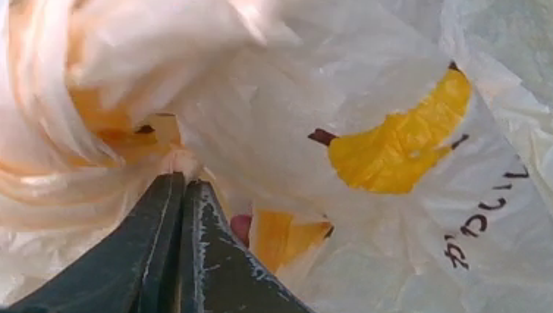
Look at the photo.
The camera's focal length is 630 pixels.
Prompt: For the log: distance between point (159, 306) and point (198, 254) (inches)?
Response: The distance is about 0.4 in.

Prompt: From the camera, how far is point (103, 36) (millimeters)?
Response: Roughly 107 mm.

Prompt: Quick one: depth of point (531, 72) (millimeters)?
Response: Roughly 372 mm from the viewpoint.

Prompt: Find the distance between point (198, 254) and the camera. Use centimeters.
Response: Around 9.9 cm.

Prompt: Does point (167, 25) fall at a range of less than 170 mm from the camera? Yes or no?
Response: yes

